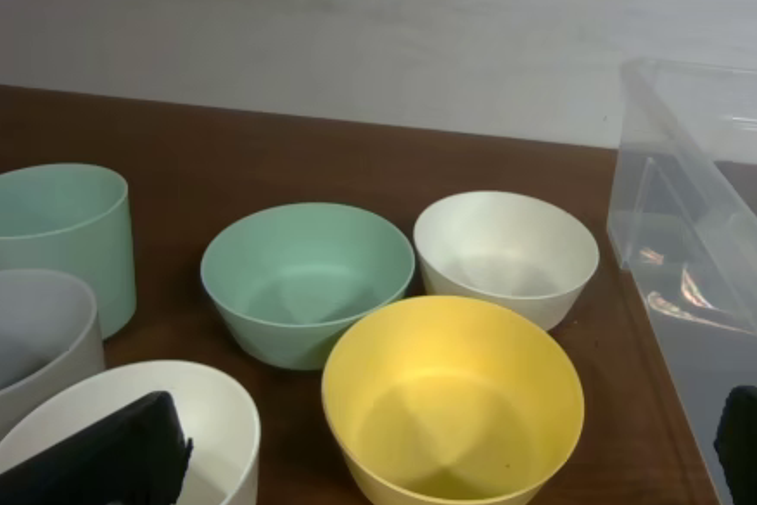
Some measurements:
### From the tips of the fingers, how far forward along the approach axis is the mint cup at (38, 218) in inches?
8.2

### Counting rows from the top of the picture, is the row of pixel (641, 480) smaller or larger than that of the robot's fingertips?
Larger.

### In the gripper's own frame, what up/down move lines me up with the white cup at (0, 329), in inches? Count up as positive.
-2.9

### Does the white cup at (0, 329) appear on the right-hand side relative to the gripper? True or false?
False.

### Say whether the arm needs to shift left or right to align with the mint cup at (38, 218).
left

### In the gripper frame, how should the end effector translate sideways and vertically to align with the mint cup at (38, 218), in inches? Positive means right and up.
-9.3, -2.5

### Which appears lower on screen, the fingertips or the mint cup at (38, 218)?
The fingertips.

